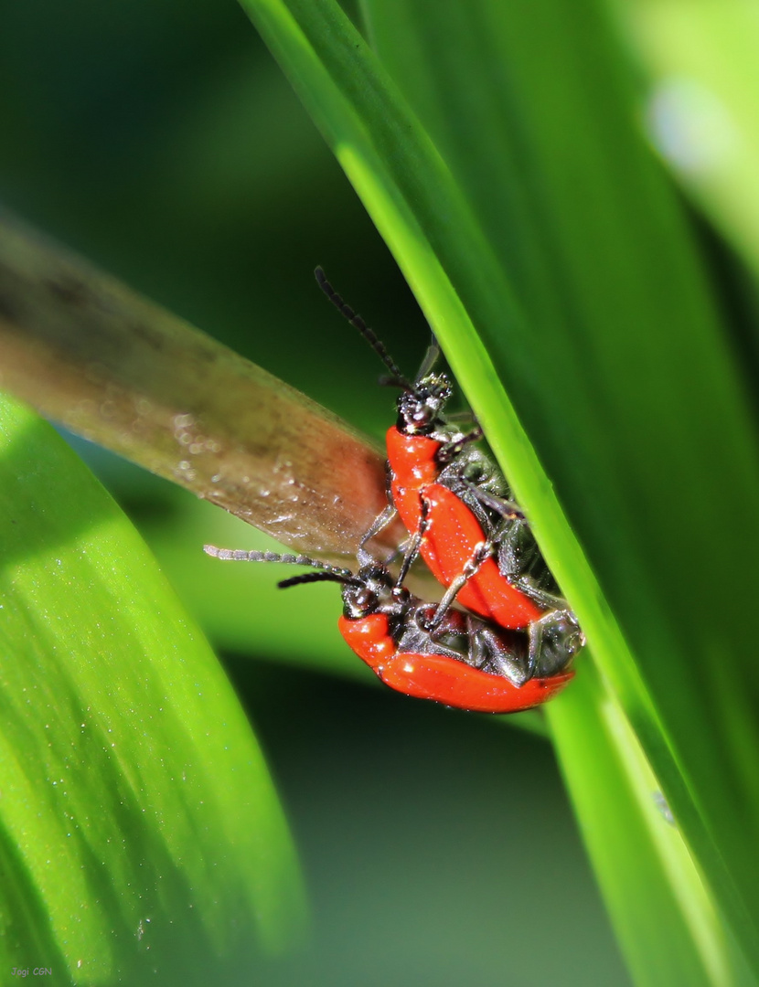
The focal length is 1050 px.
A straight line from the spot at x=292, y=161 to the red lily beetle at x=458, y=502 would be 1.4 cm long.
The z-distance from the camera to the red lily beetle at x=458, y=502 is 3.3 cm.
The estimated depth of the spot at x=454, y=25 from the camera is 2.9 cm.
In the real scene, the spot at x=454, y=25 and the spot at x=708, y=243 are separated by 1.1 cm, point to point.
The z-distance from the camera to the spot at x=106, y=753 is 2.4 cm.
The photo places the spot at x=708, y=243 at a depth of 3.3 cm.
